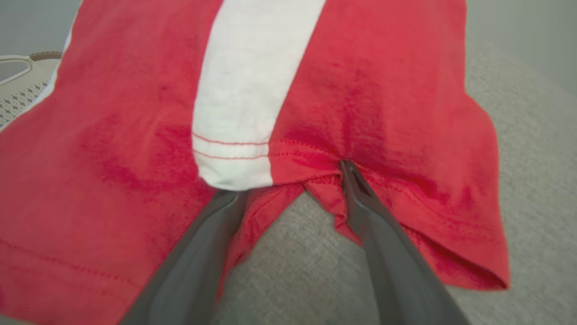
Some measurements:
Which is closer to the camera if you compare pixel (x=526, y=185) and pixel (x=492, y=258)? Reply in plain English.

In the comparison between pixel (x=526, y=185) and pixel (x=492, y=258), the closer to the camera is pixel (x=492, y=258).

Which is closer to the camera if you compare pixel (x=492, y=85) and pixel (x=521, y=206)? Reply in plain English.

In the comparison between pixel (x=492, y=85) and pixel (x=521, y=206), the closer to the camera is pixel (x=521, y=206).

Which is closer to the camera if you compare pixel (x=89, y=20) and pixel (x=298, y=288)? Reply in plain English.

In the comparison between pixel (x=89, y=20) and pixel (x=298, y=288), the closer to the camera is pixel (x=298, y=288).

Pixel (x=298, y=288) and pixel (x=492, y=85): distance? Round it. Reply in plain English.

The segment joining pixel (x=298, y=288) and pixel (x=492, y=85) has a length of 6 in.

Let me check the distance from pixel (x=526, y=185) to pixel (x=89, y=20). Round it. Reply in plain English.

The actual distance between pixel (x=526, y=185) and pixel (x=89, y=20) is close to 10 in.

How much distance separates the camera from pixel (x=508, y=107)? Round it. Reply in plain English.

The camera is separated from pixel (x=508, y=107) by 5 in.

